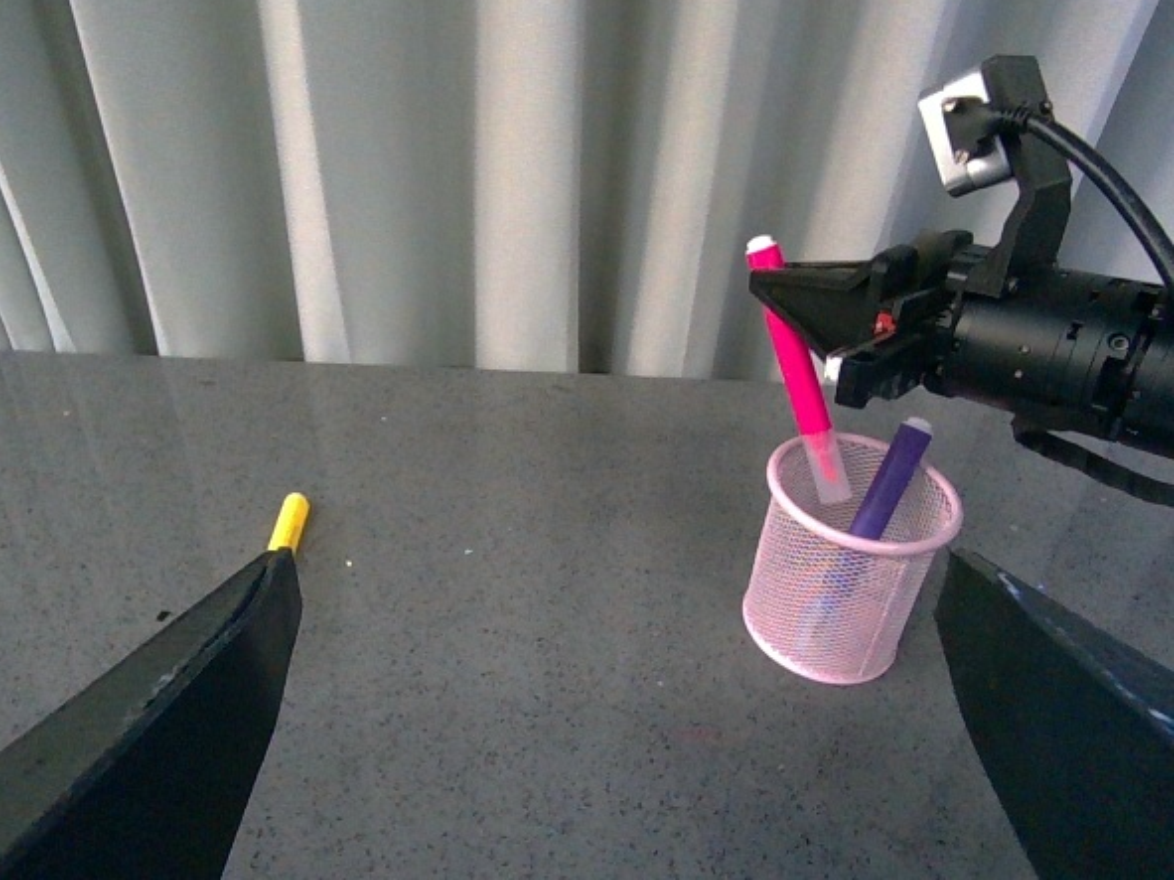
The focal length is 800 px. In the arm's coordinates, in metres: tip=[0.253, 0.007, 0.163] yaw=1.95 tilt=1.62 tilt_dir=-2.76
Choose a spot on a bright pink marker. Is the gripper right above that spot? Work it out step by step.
Bright pink marker: at (761, 253)
Spot straight below the gripper: below the picture
Error right in the picture ≈ 0.086 m
Error up in the picture ≈ 0.249 m
Picture right, in the arm's axes = (cos(yaw), sin(yaw)) = (cos(1.95), sin(1.95)) = (-0.370, 0.929)
Picture up, in the arm's axes = (-sin(yaw), cos(yaw)) = (-0.929, -0.370)
Move = error right · picture right + error up · picture up = 0.086 · (-0.370, 0.929) + 0.249 · (-0.929, -0.370) = (-0.263, -0.012) m
New position = tip + move = (0.253, 0.007) + (-0.263, -0.012) = (-0.010, -0.005) m
Distance to move = √((-0.263)² + (-0.012)²) = 0.263 m
Lined up (within 0.02 m)? 0.263 ≥ 0.02, so no
